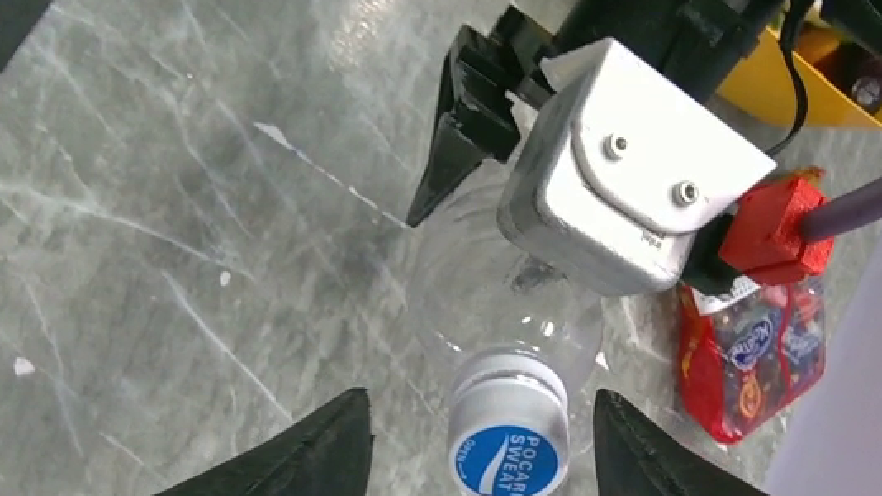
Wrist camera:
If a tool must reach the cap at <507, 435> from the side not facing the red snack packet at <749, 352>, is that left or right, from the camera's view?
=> left
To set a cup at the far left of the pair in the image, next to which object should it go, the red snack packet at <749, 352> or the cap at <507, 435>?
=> the cap
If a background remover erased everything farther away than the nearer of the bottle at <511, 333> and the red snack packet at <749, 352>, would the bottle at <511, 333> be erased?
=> no
